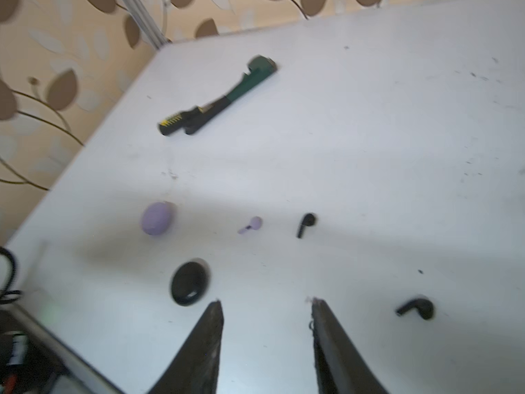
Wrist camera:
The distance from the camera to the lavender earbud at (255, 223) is 31 cm.
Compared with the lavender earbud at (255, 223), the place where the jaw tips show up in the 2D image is lower.
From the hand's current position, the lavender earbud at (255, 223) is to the left.
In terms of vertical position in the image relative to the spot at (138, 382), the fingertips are further up.
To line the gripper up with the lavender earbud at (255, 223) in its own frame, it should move 1 cm left and 10 cm down.
